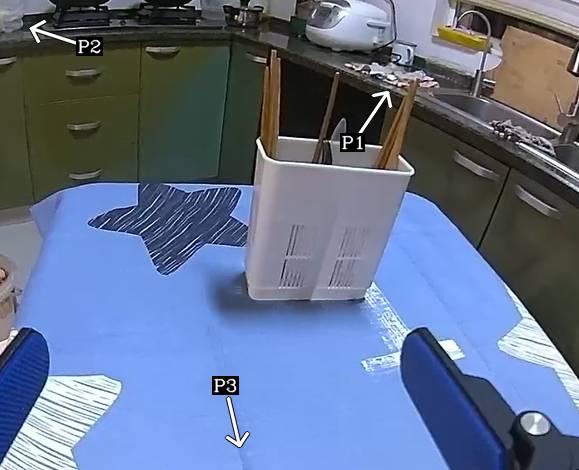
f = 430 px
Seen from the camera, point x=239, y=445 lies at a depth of 0.304 m.
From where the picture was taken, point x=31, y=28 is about 1.392 m away.
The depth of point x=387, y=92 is 1.118 m.
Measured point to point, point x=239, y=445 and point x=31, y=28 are 1.808 m apart.
